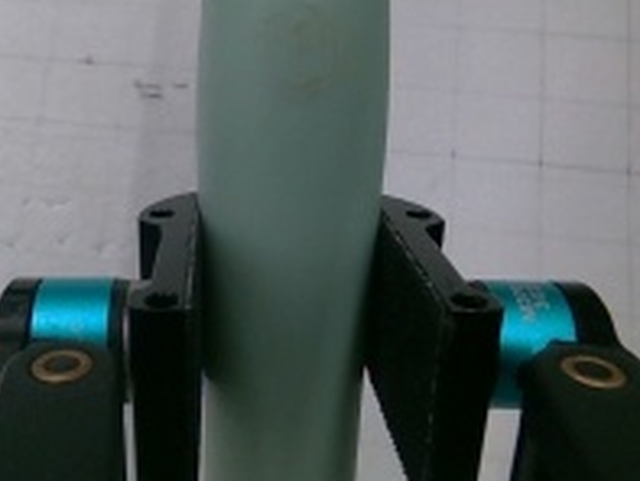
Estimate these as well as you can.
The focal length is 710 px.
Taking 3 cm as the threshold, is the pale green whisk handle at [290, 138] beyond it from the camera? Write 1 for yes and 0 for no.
1
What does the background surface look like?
It is a whitish surface marked with a faint grid of lines and a few dark smudges.
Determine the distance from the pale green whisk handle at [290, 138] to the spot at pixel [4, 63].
15.8 cm
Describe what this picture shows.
Two black gripper jaws with bright blue parts on their outer sides are on either side of a smooth, pale green, handle-like object, in front of a whitish surface with faint grid lines.
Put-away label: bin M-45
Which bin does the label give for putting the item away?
The label gives bin M-45.
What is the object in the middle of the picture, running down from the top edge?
It is a smooth, pale green, rounded bar that looks like a handle.
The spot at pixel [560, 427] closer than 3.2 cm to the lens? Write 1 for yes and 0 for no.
0
